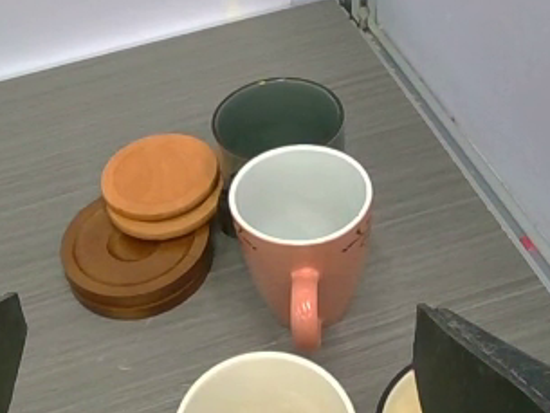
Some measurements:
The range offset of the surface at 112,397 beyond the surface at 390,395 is 10.0 cm.
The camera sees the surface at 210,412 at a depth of 32.7 cm.
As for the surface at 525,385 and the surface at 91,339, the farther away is the surface at 91,339.
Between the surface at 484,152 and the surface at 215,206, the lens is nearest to the surface at 215,206.
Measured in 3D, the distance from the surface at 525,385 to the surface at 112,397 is 37.8 cm.
